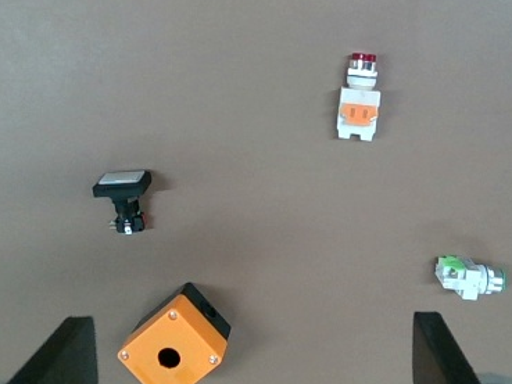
fingers to the orange box at x=174, y=347 how far
(in cm) Number only. 38.4
